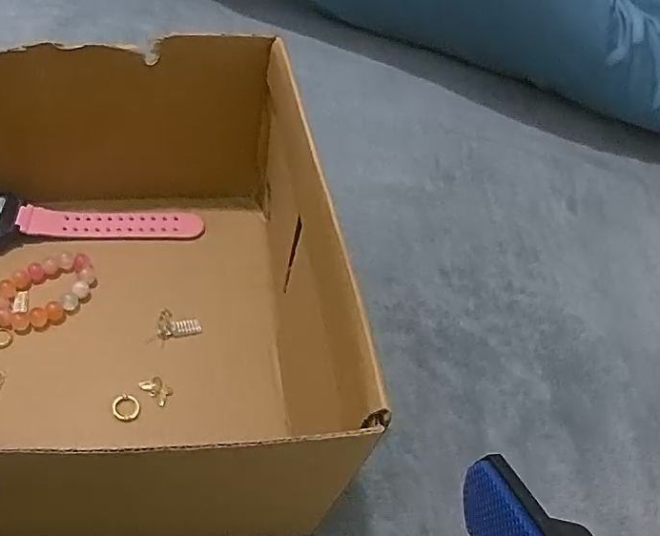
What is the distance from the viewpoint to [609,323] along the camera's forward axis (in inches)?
13.39

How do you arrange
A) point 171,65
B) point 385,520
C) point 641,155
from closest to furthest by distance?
point 385,520 → point 171,65 → point 641,155

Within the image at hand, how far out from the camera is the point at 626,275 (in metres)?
0.370

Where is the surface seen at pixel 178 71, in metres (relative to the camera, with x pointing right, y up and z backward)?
(-0.076, 0.105, -0.290)

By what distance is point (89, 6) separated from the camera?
50.8 centimetres

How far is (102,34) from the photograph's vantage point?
18.55 inches

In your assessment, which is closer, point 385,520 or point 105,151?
point 385,520

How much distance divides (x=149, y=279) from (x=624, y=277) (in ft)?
1.007

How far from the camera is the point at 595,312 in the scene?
1.126 ft

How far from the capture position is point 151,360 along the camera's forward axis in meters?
0.269

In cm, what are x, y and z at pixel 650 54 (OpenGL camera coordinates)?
(24.1, 15.6, -36.5)

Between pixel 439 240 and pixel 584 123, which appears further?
pixel 584 123

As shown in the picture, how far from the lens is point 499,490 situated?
9.1 cm

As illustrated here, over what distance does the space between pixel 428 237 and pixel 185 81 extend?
16.9cm

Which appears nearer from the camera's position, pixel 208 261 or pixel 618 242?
pixel 208 261

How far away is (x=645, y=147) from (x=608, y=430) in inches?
11.96

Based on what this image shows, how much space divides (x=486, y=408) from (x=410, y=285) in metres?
0.082

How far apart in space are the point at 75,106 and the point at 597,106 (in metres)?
0.367

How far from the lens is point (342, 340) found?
0.182 meters

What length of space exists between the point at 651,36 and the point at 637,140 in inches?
5.34

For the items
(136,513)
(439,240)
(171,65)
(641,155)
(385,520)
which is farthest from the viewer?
(641,155)

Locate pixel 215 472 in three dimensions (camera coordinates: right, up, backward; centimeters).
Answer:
(-3.0, -5.6, -15.1)

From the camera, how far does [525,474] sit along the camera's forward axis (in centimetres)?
26.5
